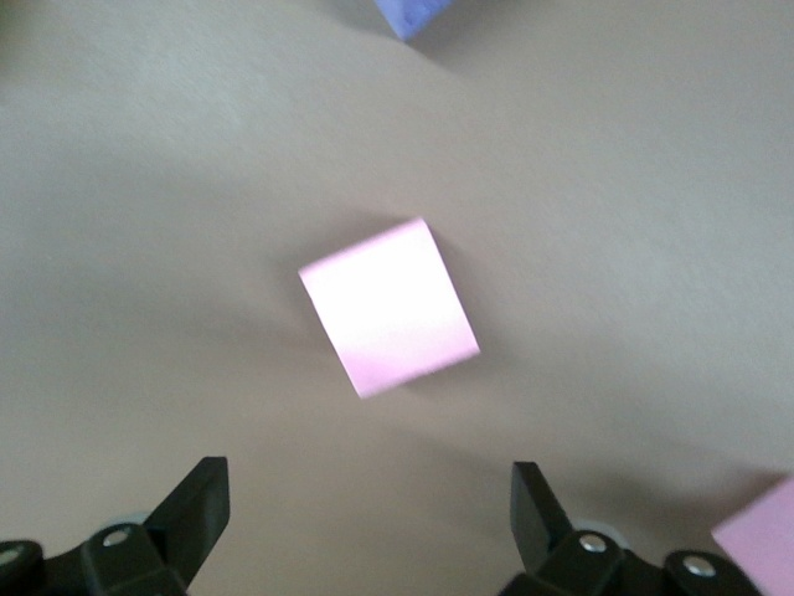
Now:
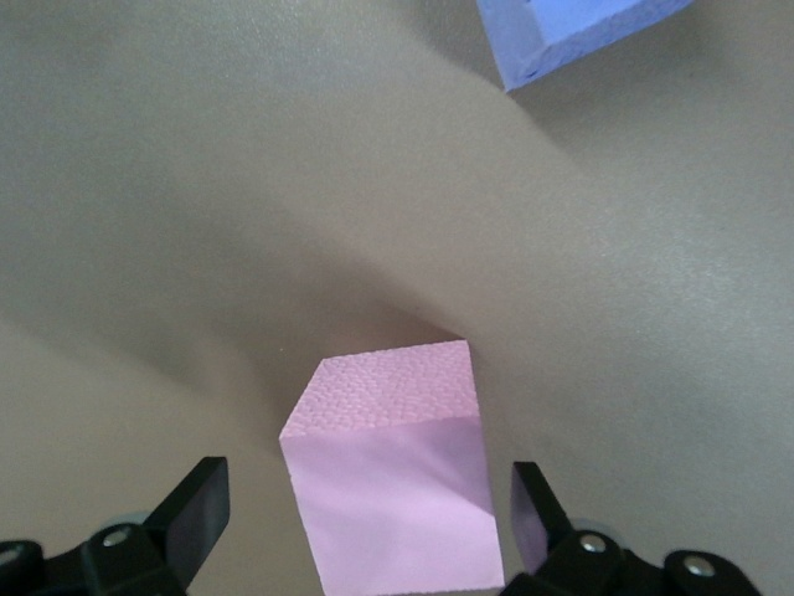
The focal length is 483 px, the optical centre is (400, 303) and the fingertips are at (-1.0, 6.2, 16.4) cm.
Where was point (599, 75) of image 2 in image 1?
[462, 17]
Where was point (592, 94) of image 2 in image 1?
[462, 30]
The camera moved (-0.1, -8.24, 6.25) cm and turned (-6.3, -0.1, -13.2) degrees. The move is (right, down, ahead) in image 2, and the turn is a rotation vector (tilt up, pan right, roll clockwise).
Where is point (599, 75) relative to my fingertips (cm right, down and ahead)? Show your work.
Match in image 1: (462, 17)
Lens distortion: small
Without the rotation = (462, 17) rotated by (6.3, 0.1, 13.2) degrees = (542, -35)
Disparity in y = -35 - 75 = -110 px
Pixels from centre = -35 - 303 = -338 px
Depth = (focal length · move down - pixels from centre · move ahead) / disparity = (483 · (-8.24) - (-338) · 6.25) / (-110) = (-3979.92 - (-2112.5)) / (-110) = -1867.42 / (-110) = 17.0 cm
Right of the camera = (x - centre x) · depth / focal length = (599 - 400) · 17.0 / 483 = 7.0 cm
Down from the camera = (y - centre y) · depth / focal length = (75 - 303) · 17.0 / 483 = -8.0 cm
Offset = (right, down, depth) - fingertips = (7.0, -8.0, 17.0) - (-1.0, 6.2, 16.4) = (8.0, -14.2, 0.6) cm
Would the fingertips close on that exact spot? no
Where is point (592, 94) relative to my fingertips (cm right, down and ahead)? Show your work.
Match in image 1: (462, 30)
Lens distortion: small
Without the rotation = (462, 30) rotated by (6.3, 0.1, 13.2) degrees = (539, -21)
Disparity in y = -21 - 94 = -115 px
Pixels from centre = -21 - 303 = -324 px
Depth = (focal length · move down - pixels from centre · move ahead) / disparity = (483 · (-8.24) - (-324) · 6.25) / (-115) = (-3979.92 - (-2025)) / (-115) = -1954.92 / (-115) = 17.0 cm
Right of the camera = (x - centre x) · depth / focal length = (592 - 400) · 17.0 / 483 = 6.8 cm
Down from the camera = (y - centre y) · depth / focal length = (94 - 303) · 17.0 / 483 = -7.4 cm
Offset = (right, down, depth) - fingertips = (6.8, -7.4, 17.0) - (-1.0, 6.2, 16.4) = (7.8, -13.6, 0.6) cm
Would the fingertips close on that exact spot? no
